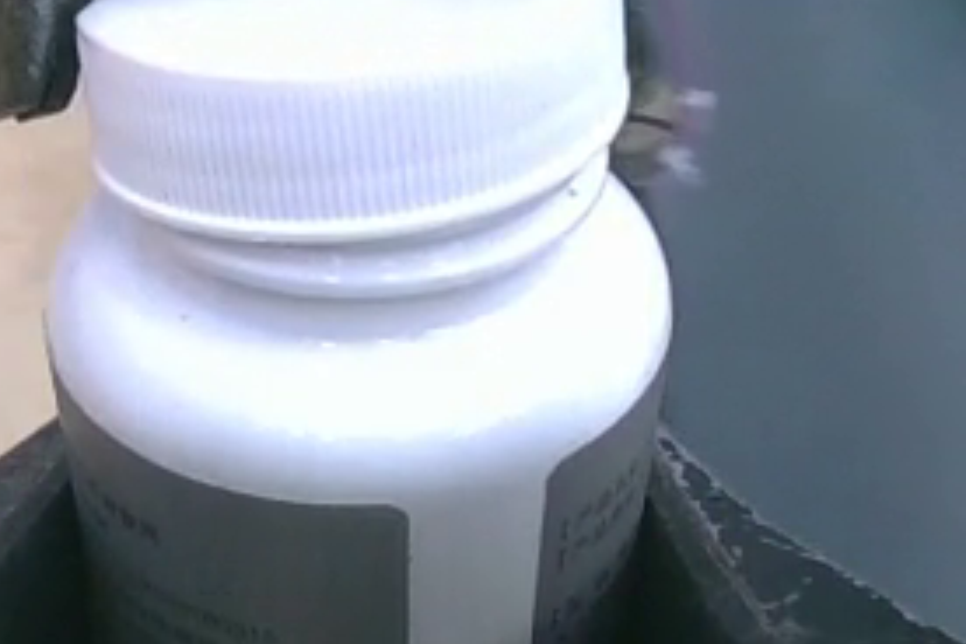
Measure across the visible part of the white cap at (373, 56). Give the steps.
Real size ≈ 3.7 cm
Edges: (84, 97), (622, 21)
Size in pixels = √((622 − 84)² + (97 − 21)²) = 543 px
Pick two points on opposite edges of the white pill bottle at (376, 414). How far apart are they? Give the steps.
Real size ≈ 4.5 cm
Edges: (70, 461), (658, 371)
Size in pixels = √((658 − 70)² + (461 − 371)²) = 595 px
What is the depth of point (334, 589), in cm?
9.7
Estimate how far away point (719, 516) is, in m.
0.109
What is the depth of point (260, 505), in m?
0.093
